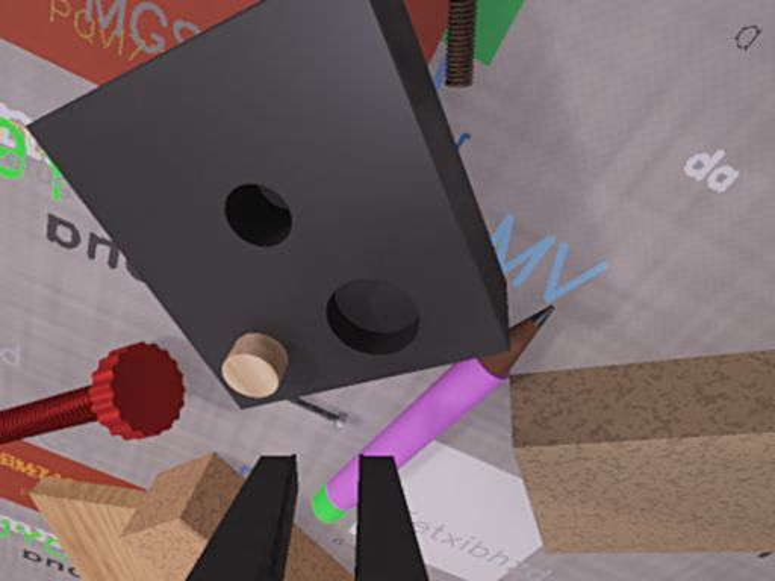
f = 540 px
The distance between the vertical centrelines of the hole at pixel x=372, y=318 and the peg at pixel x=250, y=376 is 30 mm.
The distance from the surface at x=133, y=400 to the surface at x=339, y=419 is 61 mm.
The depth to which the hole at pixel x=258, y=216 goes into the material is 18 mm.
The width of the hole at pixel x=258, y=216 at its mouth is 14 mm.
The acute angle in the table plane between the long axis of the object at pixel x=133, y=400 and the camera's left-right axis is 24°.
